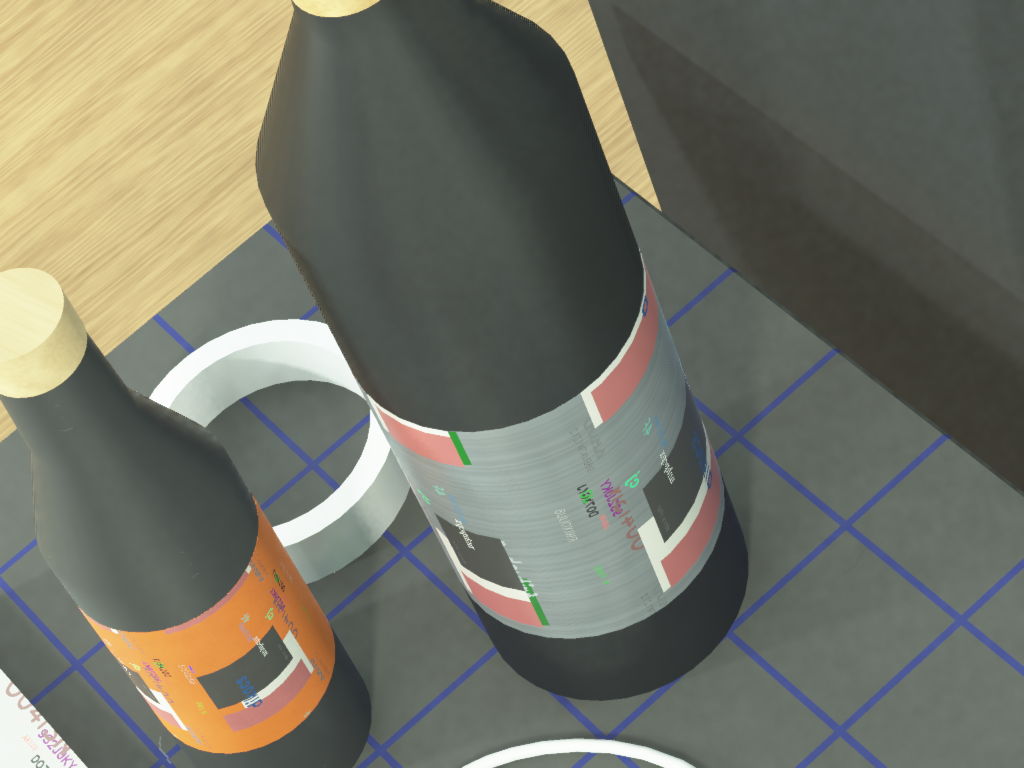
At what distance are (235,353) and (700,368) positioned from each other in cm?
15.9

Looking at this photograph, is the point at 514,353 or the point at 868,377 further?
the point at 868,377

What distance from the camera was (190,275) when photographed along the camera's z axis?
1.913 metres

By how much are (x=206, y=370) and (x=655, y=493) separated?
0.218 m

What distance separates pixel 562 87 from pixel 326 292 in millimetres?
83

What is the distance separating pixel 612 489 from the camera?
2.856ft

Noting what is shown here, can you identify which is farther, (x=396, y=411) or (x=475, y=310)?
(x=396, y=411)

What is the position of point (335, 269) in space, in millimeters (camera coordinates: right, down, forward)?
(-45, -29, 785)

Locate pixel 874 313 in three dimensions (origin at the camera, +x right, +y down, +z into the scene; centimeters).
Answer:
(13.7, -2.7, 115.4)

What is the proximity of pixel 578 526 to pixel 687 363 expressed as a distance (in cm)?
15.9

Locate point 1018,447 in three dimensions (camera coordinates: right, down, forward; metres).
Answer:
(0.187, 0.023, 1.128)

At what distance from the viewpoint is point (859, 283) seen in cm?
114.4

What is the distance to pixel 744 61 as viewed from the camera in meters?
1.082

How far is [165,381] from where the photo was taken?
1.044 meters

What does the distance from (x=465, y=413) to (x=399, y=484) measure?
0.190m

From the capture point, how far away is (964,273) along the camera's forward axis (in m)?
1.053

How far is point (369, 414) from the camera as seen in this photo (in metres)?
1.044

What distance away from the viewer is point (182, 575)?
857mm

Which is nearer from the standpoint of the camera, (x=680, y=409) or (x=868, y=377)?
(x=680, y=409)

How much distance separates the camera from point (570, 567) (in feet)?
2.929

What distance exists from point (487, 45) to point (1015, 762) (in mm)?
290

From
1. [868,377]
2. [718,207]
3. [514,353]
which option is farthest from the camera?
[718,207]

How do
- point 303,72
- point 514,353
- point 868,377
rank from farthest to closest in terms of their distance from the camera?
point 868,377 > point 514,353 > point 303,72
